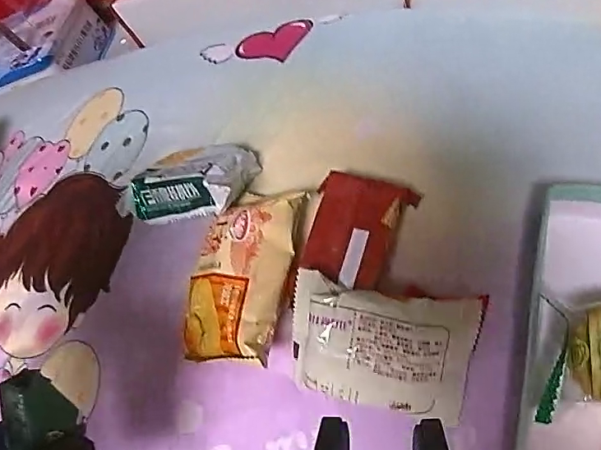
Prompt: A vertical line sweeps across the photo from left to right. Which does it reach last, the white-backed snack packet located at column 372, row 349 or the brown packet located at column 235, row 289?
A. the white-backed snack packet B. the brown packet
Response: A.

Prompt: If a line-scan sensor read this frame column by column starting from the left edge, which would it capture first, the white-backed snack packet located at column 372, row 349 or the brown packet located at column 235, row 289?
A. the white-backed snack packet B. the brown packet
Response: B.

